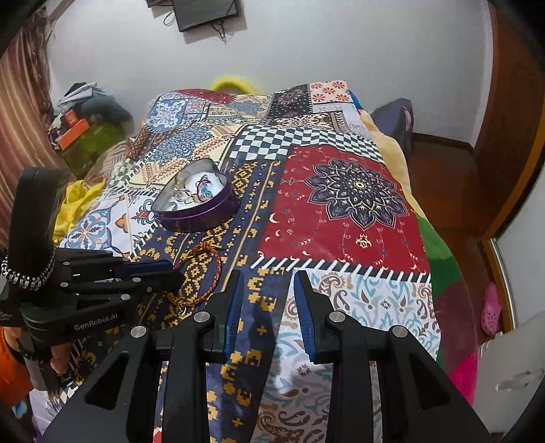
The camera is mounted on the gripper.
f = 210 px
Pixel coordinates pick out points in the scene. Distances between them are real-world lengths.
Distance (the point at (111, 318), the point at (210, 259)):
10.7 cm
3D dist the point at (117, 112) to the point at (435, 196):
233.5 cm
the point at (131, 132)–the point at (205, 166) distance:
178.2 cm
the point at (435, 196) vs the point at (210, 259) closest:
the point at (210, 259)
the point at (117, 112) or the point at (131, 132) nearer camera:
the point at (117, 112)
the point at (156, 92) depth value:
119.2 cm
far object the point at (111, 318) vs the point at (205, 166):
the point at (205, 166)
